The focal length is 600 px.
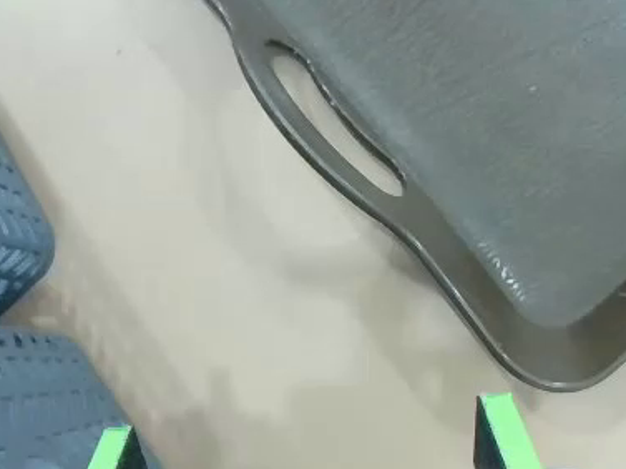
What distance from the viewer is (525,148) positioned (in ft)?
0.785

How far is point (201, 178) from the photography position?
10.25 inches

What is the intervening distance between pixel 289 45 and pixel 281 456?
17.5 cm

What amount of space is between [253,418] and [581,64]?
0.683 feet

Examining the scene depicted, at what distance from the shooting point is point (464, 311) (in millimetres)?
210

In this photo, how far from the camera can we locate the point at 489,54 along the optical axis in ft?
0.807

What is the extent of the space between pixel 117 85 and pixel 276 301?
0.422 feet

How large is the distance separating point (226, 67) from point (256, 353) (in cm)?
12.8

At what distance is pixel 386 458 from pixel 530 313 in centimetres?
8.3

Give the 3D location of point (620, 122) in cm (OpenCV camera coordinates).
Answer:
(13.3, -4.9, 23.5)

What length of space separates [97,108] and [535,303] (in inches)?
8.49

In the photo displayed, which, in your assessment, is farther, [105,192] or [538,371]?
[105,192]

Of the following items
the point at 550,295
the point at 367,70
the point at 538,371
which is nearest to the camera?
the point at 538,371

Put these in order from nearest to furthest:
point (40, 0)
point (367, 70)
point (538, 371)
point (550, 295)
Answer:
point (538, 371), point (550, 295), point (367, 70), point (40, 0)

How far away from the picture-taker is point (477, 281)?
22.3 centimetres

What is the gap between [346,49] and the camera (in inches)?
10.04

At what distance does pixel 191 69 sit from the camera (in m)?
0.268

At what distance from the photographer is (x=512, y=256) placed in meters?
0.235

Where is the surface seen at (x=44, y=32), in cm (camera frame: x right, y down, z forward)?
(-13.9, -10.8, 28.3)

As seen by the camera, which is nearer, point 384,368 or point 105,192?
point 384,368

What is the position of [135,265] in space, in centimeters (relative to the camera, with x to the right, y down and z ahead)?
(-7.9, 1.3, 25.9)

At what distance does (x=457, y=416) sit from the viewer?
9.17 inches

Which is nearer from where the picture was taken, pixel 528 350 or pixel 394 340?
pixel 528 350
